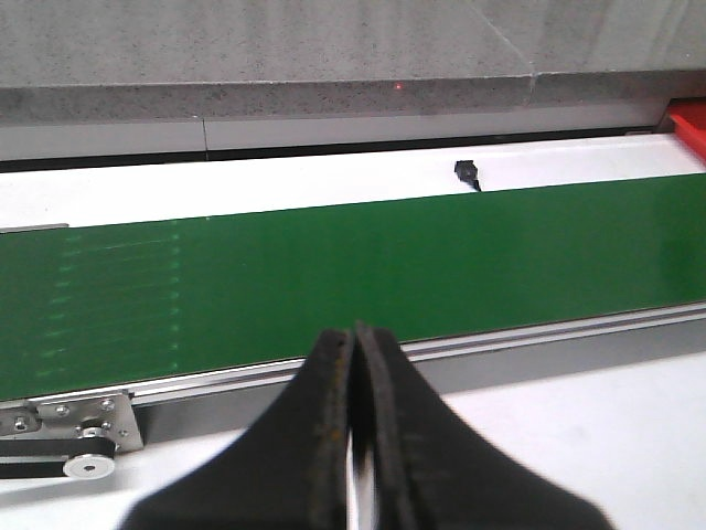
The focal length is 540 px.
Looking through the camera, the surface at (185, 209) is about 55.0 centimetres away.
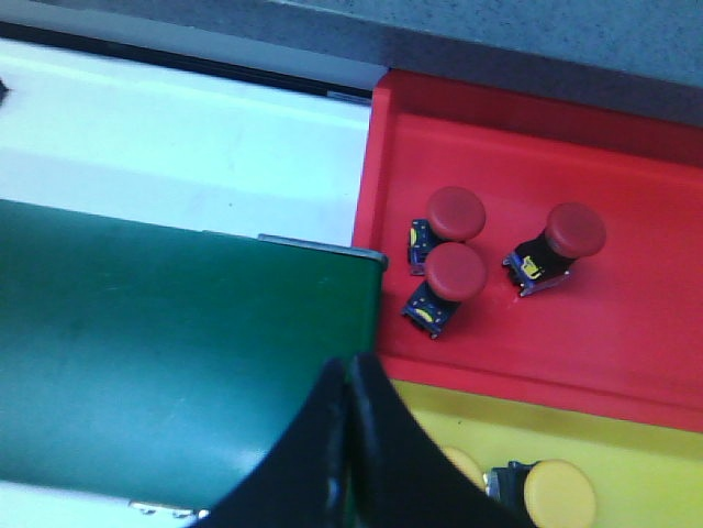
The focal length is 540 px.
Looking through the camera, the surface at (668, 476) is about 35.4 centimetres away.
